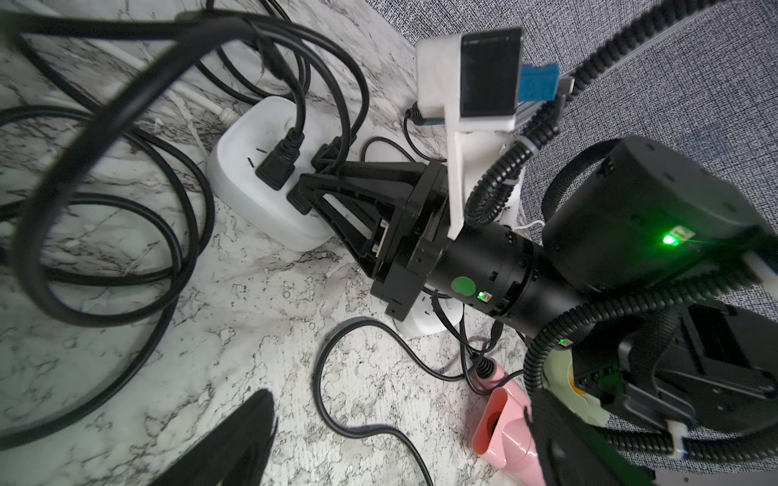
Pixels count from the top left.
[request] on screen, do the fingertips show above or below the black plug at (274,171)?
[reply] The fingertips appear below the black plug at (274,171) in the image.
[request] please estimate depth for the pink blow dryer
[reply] 287 millimeters.
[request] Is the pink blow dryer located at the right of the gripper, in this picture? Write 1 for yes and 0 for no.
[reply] 1
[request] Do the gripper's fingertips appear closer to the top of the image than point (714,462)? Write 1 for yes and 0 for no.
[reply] 1.
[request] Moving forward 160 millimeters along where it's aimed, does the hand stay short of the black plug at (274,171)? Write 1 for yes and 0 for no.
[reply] 0
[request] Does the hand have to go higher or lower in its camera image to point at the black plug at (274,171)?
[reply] The answer is up.
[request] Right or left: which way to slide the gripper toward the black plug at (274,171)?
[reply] Should be left.
